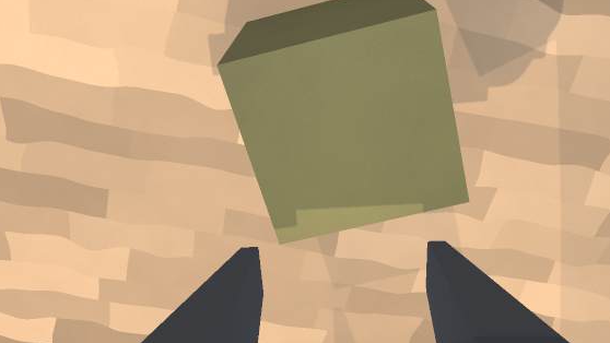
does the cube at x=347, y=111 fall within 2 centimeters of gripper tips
no

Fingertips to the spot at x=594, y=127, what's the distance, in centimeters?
about 14.3 centimeters

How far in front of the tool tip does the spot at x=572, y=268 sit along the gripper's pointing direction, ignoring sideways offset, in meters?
about 0.089 meters

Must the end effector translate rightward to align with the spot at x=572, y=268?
yes

